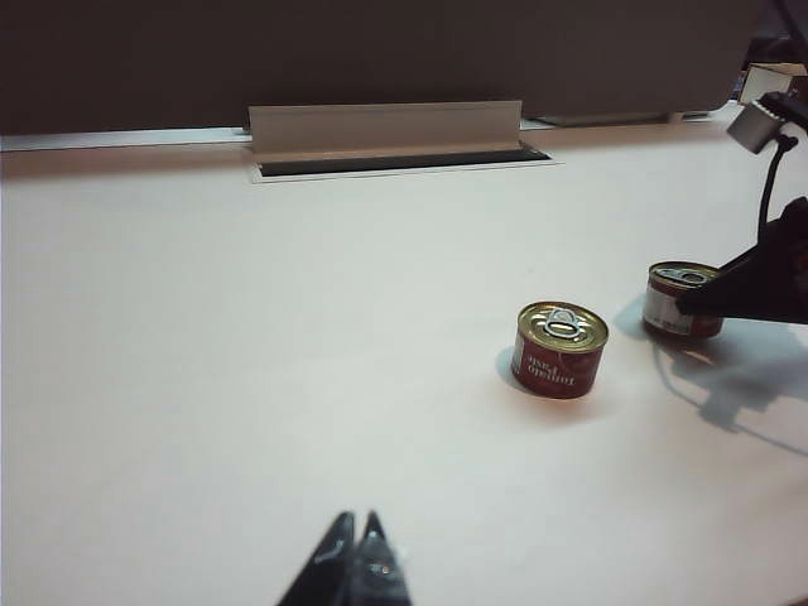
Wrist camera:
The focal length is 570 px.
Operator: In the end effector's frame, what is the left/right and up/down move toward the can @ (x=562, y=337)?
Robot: 9.4cm right, then 10.2cm down
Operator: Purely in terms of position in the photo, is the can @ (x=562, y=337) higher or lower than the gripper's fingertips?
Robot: higher
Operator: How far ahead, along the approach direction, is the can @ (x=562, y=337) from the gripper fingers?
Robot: about 22.2cm
